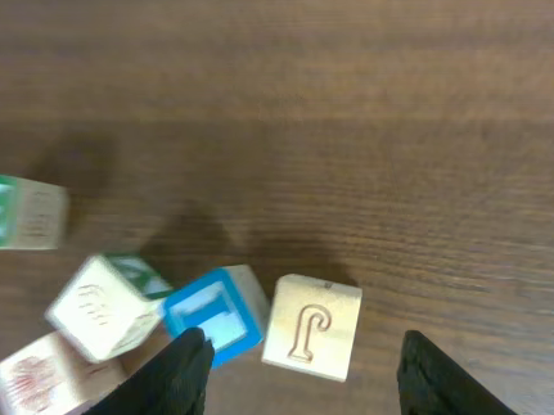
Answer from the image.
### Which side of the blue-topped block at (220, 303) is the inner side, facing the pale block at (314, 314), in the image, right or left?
right

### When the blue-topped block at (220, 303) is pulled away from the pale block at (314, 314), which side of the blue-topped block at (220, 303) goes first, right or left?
left

